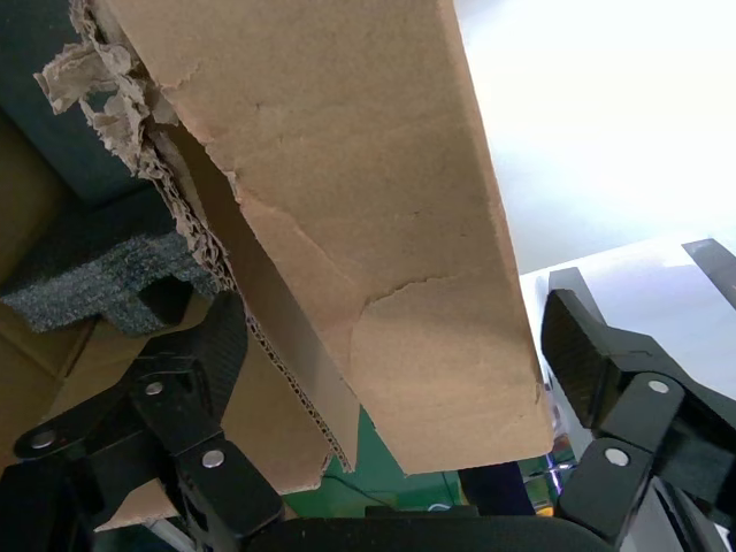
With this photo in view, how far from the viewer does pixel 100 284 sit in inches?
14.33

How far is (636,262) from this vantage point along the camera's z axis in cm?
97.2

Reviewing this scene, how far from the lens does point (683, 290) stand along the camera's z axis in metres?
0.895

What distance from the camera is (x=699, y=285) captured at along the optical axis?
0.891 m

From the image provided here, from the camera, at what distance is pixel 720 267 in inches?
36.34

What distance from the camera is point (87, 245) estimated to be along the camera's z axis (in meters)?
0.368

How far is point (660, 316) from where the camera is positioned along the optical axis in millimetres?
863

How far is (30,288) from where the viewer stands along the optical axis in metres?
0.355
